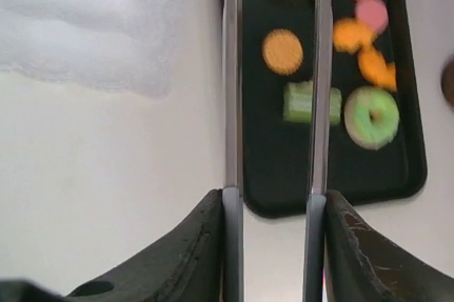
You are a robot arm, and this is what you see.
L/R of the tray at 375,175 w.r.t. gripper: right
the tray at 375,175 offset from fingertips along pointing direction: 10.0 in
